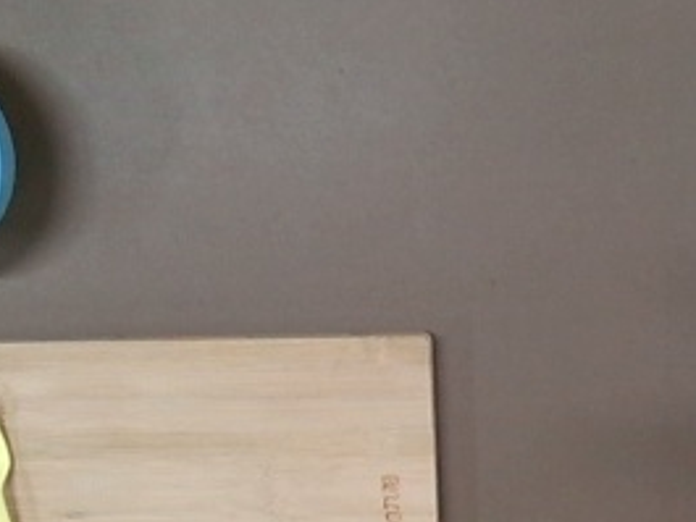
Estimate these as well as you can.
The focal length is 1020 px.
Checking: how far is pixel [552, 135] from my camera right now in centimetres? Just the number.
57.8

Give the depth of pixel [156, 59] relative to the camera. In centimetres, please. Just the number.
61.5

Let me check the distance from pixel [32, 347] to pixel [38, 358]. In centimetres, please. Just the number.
0.7

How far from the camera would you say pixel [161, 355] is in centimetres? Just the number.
61.8

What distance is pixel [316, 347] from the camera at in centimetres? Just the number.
60.1

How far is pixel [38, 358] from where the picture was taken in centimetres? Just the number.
63.2

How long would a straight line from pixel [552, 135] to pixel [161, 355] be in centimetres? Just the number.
26.1

